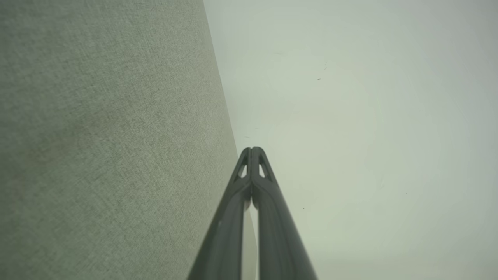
What's the distance from my viewpoint to pixel 402,12?
Around 14.2 inches

